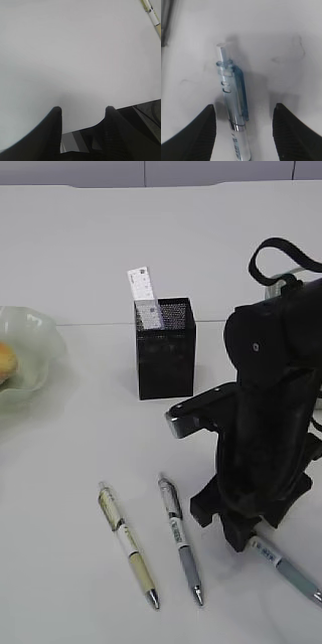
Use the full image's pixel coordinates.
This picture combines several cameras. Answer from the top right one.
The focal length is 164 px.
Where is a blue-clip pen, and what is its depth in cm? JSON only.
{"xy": [234, 111], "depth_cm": 11.3}
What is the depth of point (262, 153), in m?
0.137
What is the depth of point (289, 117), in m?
0.094
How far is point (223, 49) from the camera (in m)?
0.102
